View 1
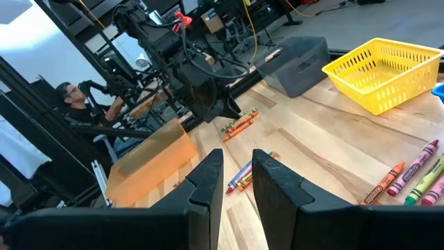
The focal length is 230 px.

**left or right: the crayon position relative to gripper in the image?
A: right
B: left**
A

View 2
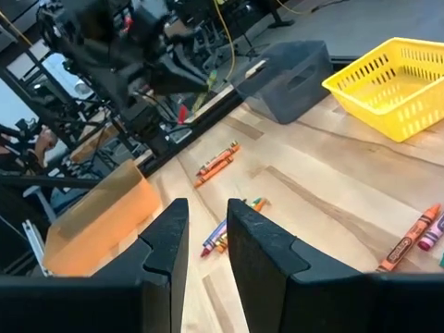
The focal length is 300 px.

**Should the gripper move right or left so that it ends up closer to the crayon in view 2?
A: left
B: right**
B

